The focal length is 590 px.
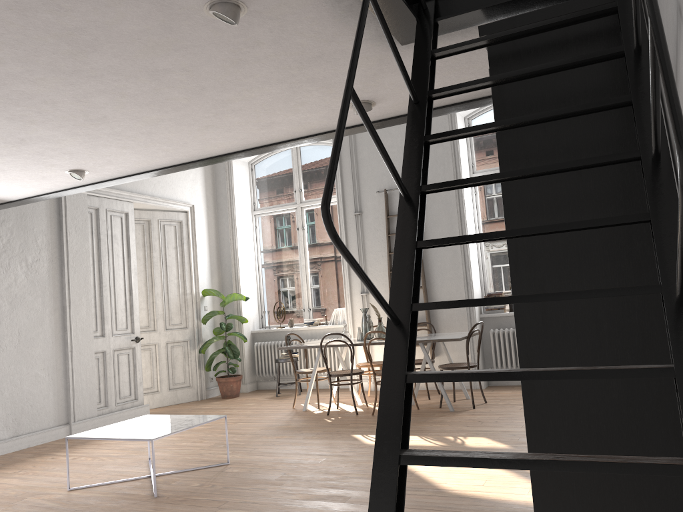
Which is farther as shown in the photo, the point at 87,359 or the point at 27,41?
the point at 87,359

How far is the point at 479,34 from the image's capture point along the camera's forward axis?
8.48 feet

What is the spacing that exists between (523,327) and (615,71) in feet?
3.61

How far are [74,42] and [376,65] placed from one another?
148cm

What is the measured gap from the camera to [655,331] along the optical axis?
7.46ft

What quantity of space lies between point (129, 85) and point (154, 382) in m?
5.97

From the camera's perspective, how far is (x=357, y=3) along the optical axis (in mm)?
2498

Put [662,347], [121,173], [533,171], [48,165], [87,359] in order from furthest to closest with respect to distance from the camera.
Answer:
[87,359]
[121,173]
[48,165]
[662,347]
[533,171]

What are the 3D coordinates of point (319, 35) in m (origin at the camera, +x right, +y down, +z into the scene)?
(-0.10, -1.05, 2.75)

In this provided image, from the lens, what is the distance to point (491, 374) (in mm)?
1712

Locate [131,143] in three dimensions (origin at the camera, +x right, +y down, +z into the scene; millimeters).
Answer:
(-1482, -832, 4167)

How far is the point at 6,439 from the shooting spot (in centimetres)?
596

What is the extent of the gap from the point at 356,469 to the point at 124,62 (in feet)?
10.3

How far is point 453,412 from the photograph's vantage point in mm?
6239

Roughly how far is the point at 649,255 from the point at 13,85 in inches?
123

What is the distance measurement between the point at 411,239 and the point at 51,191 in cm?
449

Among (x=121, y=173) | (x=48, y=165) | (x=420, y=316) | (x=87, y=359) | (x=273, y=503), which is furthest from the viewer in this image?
(x=420, y=316)

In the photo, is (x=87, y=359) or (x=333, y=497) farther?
(x=87, y=359)

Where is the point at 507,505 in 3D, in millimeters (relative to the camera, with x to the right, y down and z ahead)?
(946, 1387, 3362)

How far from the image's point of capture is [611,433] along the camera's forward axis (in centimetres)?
233

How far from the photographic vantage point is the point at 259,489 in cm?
405

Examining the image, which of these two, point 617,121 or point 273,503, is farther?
point 273,503

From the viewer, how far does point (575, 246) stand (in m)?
2.41
